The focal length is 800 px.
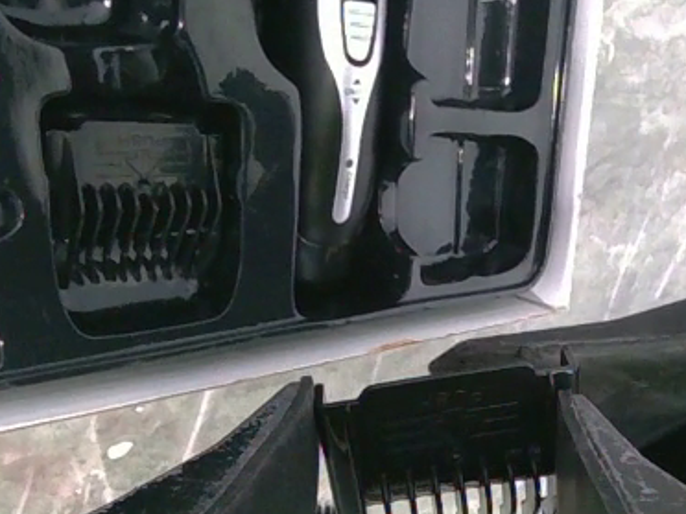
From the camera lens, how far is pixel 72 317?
21.5 centimetres

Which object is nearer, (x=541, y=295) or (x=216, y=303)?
(x=216, y=303)

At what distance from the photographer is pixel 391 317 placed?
0.275 m

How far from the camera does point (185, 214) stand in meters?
0.229

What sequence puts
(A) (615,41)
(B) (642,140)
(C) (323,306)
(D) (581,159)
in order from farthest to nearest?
(B) (642,140) → (A) (615,41) → (D) (581,159) → (C) (323,306)

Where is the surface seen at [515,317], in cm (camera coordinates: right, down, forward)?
(6.8, 2.4, 30.6)

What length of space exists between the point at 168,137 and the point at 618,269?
0.293 meters

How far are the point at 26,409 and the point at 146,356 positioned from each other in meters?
0.032

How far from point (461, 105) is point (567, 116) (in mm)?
49

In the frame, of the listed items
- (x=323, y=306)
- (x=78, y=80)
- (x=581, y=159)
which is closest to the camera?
(x=78, y=80)

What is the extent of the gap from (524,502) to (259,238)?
12.0cm

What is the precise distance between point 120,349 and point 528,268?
0.520 ft

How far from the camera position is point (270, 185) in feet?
0.787

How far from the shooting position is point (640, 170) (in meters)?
0.428

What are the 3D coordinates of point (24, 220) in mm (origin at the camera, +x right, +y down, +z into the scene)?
(-74, -8, 204)

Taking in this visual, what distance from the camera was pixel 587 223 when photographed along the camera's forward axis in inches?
16.16

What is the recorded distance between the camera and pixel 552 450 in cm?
14.2

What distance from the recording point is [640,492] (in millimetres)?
87

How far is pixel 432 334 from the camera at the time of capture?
280mm

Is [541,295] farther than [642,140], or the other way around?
[642,140]

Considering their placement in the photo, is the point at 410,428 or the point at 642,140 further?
the point at 642,140

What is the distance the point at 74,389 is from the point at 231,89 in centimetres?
9.0

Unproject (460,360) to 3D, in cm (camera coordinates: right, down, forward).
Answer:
(2.7, 2.3, 17.6)
